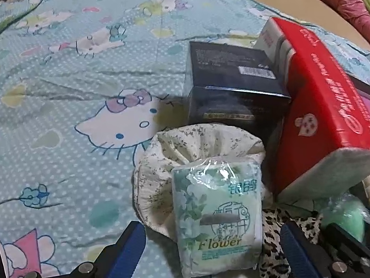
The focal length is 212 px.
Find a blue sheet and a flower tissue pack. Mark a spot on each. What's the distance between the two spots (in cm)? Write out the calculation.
Blue sheet: at (44, 98), depth ≈ 15.8 cm
Flower tissue pack: at (217, 220), depth ≈ 12.4 cm
Offset across the image ≈ 20.6 cm
Depth offset = 15.8 - 12.4 = 3.4 cm
Total distance = sqrt(offset across the image^2 + depth offset^2) = sqrt(20.6^2 + 3.4^2) = 20.9 cm
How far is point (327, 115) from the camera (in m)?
0.121
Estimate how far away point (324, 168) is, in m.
0.128
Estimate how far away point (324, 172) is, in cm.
13.2
